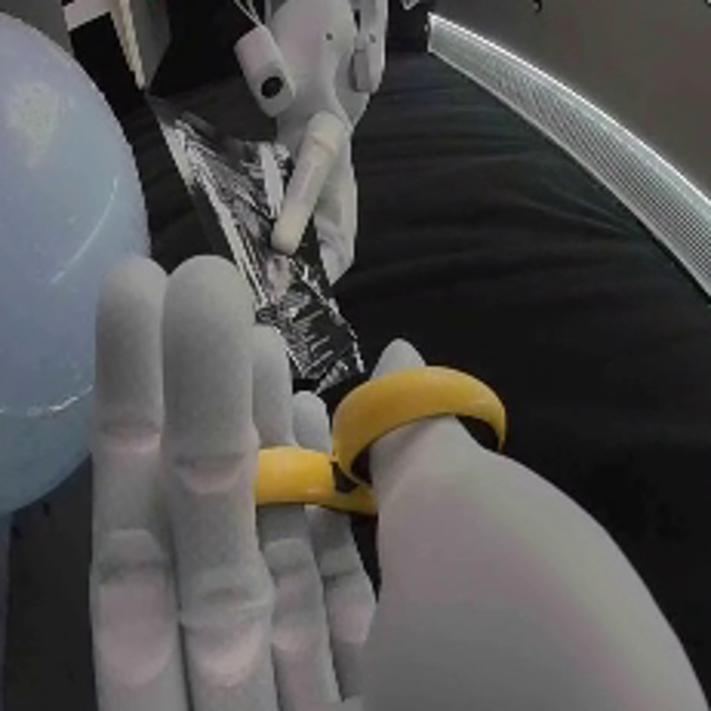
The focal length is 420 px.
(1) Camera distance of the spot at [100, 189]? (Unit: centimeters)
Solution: approx. 15.8 centimeters
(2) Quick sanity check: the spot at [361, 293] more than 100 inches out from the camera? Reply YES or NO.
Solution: NO
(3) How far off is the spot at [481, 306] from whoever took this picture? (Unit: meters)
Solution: approx. 1.050 meters
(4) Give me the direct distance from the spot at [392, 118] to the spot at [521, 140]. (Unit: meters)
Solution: approx. 0.579 meters
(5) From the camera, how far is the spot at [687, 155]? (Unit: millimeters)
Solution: approx. 1160 millimeters
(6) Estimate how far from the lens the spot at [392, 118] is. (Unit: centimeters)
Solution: approx. 181.3 centimeters
